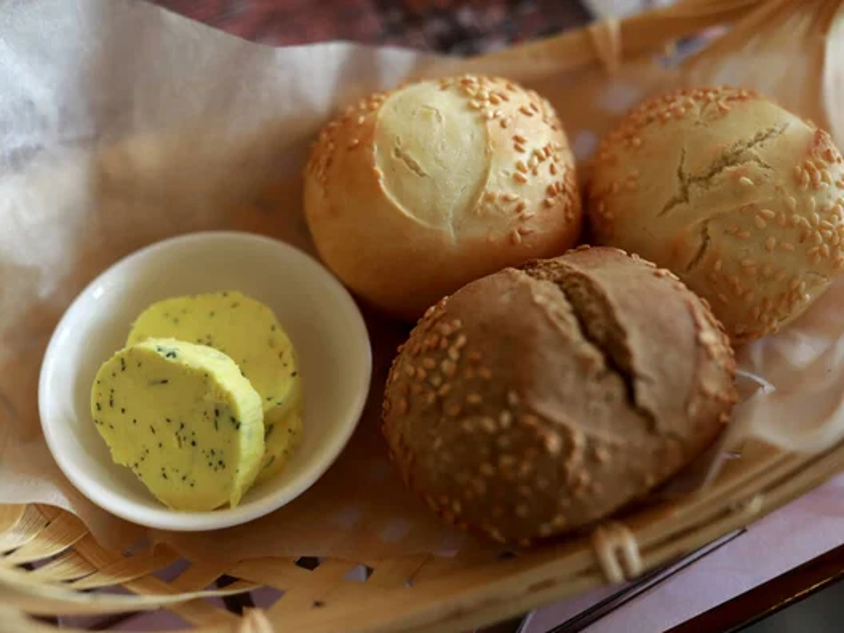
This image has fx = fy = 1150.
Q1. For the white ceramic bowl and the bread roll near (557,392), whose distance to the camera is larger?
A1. The white ceramic bowl

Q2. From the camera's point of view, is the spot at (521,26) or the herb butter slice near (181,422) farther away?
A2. The spot at (521,26)

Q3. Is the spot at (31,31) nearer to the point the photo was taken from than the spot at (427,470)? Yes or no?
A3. No

